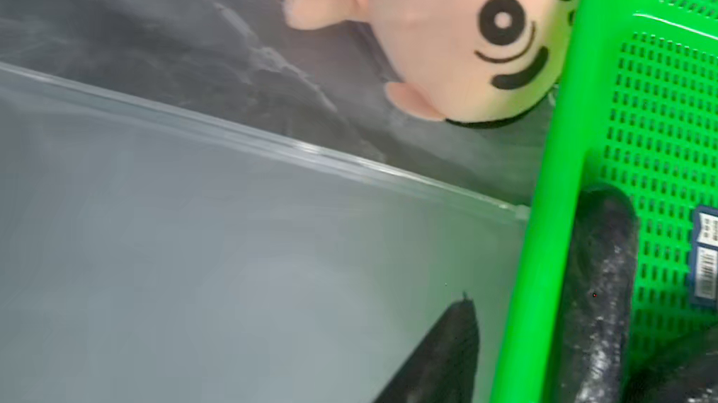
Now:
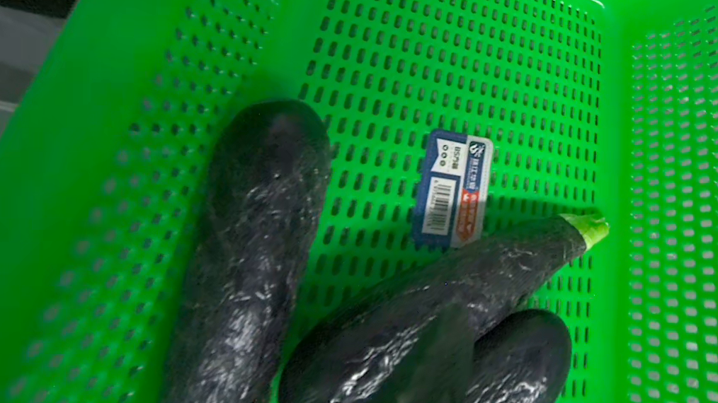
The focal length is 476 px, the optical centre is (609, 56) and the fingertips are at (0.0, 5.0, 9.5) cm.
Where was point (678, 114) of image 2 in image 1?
out of view
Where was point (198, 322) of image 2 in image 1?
[578, 359]
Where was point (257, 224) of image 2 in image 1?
[609, 289]
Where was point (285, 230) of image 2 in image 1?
[624, 294]
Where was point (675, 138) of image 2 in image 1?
out of view
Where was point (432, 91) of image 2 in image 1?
[693, 170]
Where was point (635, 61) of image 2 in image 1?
out of view
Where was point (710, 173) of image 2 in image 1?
out of view
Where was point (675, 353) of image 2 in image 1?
out of view
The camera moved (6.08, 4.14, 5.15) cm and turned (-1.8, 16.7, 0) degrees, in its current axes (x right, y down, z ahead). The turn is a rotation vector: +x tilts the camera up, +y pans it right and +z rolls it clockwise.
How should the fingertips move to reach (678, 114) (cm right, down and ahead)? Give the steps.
Same point in image 1: out of view, so can't triangulate
Estimated depth ~ 28.5 cm
Right of the camera ~ 4.1 cm
Down from the camera ~ 3.3 cm
From the fingertips = (right, down, depth) - fingertips = (4.1, 3.3, 28.5) - (0.0, 5.0, 9.5) = (4.1, -1.7, 19.0) cm
If I closed now, would that point be between the fingertips? no
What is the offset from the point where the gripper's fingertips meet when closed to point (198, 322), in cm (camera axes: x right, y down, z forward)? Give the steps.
Same point in image 1: (578, 359)
Lens distortion: small
Without the rotation = (578, 359) rotated by (1.8, -16.7, 0) degrees = (434, 357)
Disparity in x = 434 - 198 = 236 px
Pixels from centre = 434 - 609 = -175 px
Depth = (focal length * move right - pixels from centre * move ahead) / disparity = (476 * 6.08 - (-175) * 5.15) / 236 = (2894.08 - (-901.25)) / 236 = 3795.33 / 236 = 16.1 cm
Right of the camera ~ -13.9 cm
Down from the camera ~ 8.5 cm
From the fingertips = (right, down, depth) - fingertips = (-13.9, 8.5, 16.1) - (0.0, 5.0, 9.5) = (-13.9, 3.5, 6.6) cm
If I closed now, would that point be between the fingertips? no
